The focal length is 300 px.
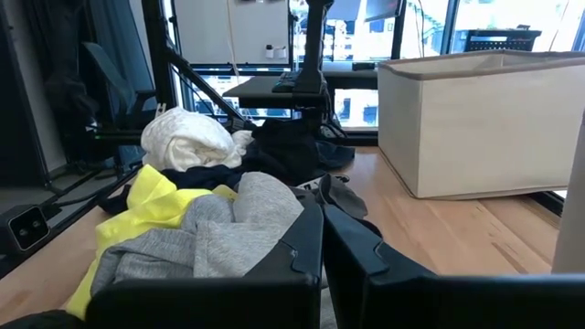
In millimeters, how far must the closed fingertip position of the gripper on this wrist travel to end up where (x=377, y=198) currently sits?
411

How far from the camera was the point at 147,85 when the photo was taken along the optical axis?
2.969m

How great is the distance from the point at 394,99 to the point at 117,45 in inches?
116.26

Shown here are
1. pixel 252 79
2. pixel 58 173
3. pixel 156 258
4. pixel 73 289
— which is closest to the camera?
pixel 156 258

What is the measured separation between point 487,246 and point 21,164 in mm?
3605

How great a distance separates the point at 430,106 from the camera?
433 millimetres

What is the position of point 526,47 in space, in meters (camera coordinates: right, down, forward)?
(1.657, -0.861, 2.156)

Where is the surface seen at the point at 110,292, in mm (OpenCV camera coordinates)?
(-23, 15, 35)

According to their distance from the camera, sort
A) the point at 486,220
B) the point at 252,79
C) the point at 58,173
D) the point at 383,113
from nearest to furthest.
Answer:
the point at 486,220 < the point at 383,113 < the point at 252,79 < the point at 58,173

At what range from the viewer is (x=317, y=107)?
0.724 metres

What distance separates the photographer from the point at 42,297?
0.304 metres

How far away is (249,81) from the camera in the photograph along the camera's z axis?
1.462m

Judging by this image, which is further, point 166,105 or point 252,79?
point 252,79

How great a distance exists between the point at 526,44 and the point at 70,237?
2.808 m

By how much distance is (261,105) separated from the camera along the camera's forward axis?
3.883 feet

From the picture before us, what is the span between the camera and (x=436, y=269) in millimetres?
341

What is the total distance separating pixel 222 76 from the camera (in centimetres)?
362.4

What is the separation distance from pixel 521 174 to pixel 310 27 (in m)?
0.521

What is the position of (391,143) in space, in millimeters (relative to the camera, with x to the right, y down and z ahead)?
(186, -45, 610)

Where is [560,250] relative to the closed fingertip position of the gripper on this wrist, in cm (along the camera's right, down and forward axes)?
(18.8, 4.7, 11.6)

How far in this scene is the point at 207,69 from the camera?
11.823 ft

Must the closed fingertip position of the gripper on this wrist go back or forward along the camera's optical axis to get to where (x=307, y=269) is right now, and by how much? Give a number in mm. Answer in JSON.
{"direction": "back", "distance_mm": 48}

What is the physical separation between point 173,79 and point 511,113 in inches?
27.56

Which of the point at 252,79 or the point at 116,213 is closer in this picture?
the point at 116,213

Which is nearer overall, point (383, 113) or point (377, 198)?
point (377, 198)

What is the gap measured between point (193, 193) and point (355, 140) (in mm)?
561

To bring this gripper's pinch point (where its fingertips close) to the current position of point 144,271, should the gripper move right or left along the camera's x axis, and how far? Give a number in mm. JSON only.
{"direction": "left", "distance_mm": 114}
